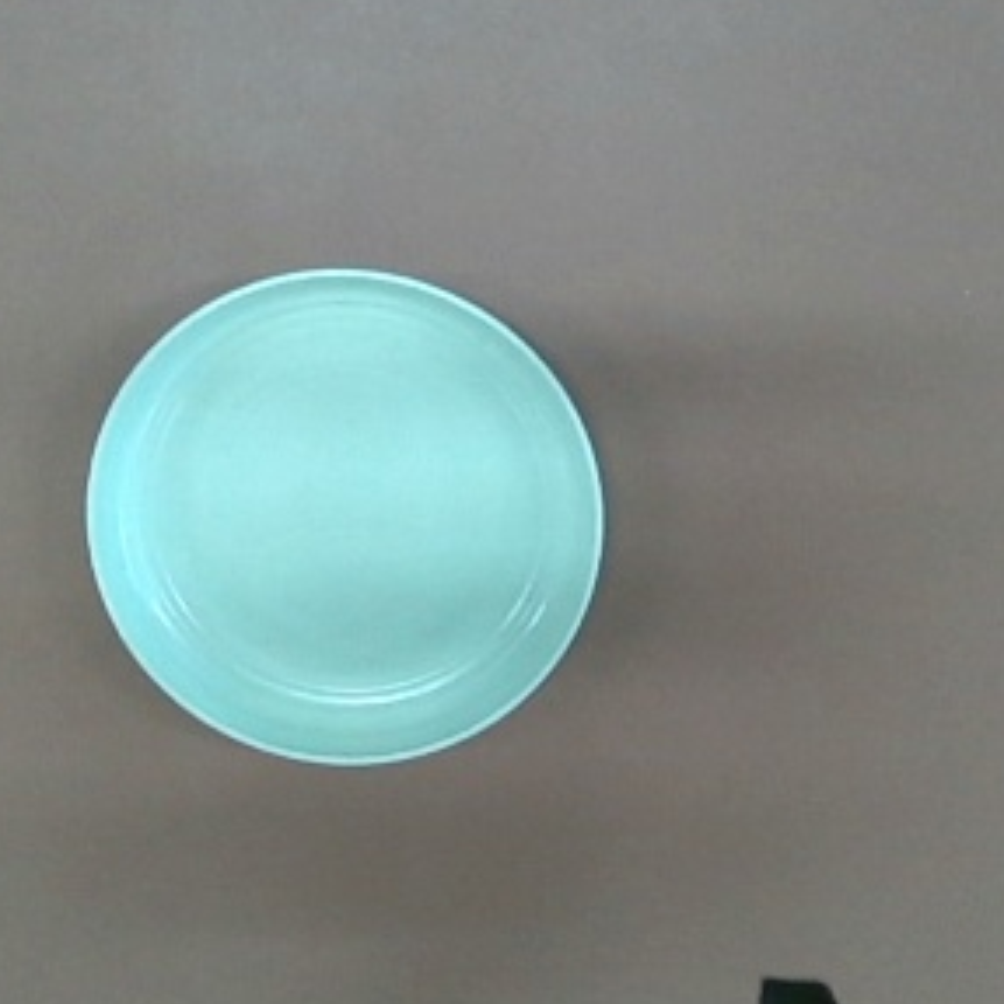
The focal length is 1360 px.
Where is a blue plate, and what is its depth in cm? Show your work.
Location: (341, 477)
Edges: (89, 517), (599, 517)
Size in pixels = 599 - 89 = 510 px
True size ~ 19.7 cm
Distance from the camera = focal length * true size / size in pixels = 1360 * 19.7 / 510 = 52.5 cm
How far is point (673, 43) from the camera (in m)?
0.50
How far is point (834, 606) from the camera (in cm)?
55.6
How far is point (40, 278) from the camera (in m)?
0.52
